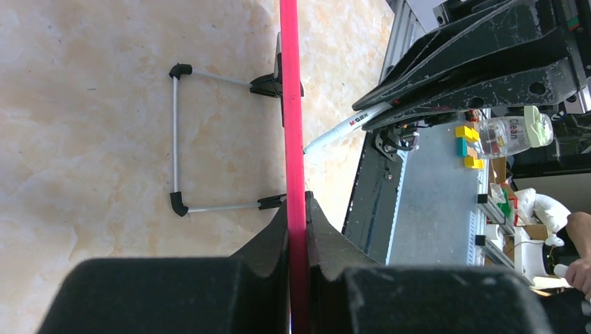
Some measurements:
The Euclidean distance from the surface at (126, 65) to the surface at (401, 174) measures 49.4 cm.
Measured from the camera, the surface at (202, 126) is 33.1 cm away.
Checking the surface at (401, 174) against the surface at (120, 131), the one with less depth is the surface at (120, 131).
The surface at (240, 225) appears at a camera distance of 34.8 cm.
